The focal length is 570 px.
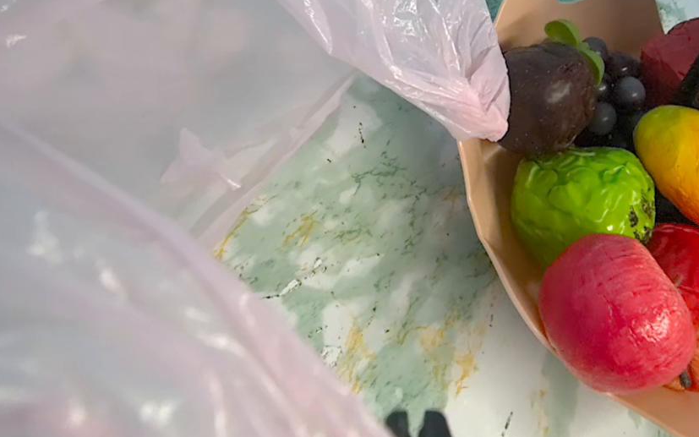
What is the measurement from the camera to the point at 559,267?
0.237 meters

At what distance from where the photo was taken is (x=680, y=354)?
0.223 metres

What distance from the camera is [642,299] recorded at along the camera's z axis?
220mm

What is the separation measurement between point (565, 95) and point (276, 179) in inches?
5.92

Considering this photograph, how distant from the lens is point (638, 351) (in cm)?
22.1

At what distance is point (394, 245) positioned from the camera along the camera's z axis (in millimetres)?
308

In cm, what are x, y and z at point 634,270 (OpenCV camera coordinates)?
(11.4, 1.8, 22.1)

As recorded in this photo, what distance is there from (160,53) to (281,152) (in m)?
0.079

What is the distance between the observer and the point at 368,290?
29.7cm

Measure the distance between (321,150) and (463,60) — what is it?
0.376 feet

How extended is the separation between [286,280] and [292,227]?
0.024 metres

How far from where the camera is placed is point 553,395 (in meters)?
0.310

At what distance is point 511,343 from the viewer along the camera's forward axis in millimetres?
311

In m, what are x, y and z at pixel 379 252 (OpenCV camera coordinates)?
(0.018, 0.014, 0.304)

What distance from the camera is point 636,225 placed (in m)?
0.261

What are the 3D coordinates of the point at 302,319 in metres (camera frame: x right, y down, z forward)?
(-0.020, 0.042, 0.283)
